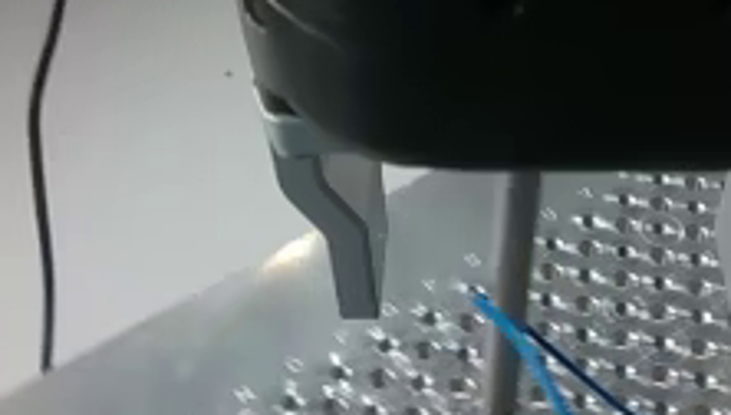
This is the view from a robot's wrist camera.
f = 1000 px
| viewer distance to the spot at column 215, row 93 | 0.465 m |
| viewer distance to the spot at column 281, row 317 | 0.372 m |
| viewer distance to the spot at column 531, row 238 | 0.259 m |
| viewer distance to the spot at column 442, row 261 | 0.385 m |
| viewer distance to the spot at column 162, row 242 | 0.406 m |
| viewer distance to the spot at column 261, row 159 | 0.434 m |
